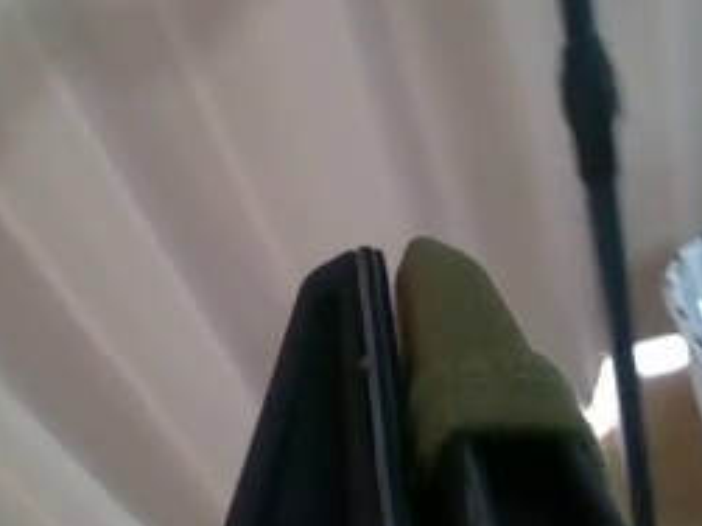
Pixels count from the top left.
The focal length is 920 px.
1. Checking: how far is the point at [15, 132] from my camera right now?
Looks like 671 millimetres.
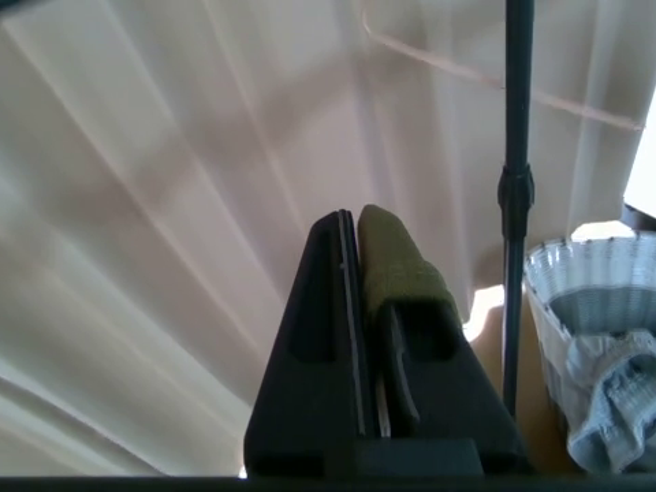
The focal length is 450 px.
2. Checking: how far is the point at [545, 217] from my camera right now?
Looks like 1097 millimetres.
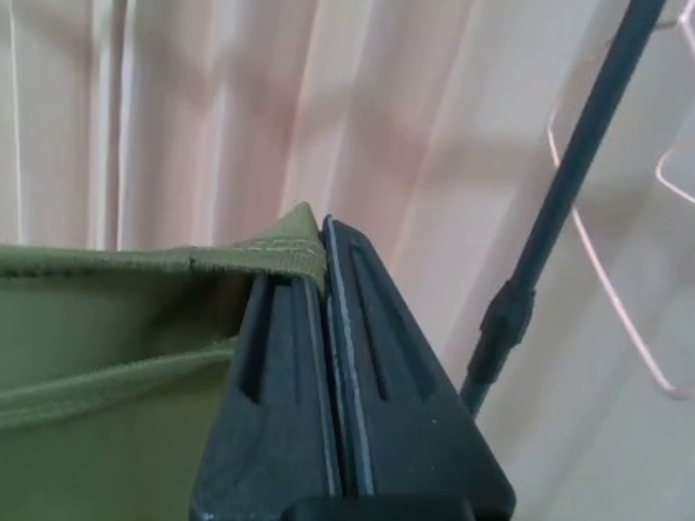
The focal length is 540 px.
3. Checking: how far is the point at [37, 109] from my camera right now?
Looks like 761 millimetres.
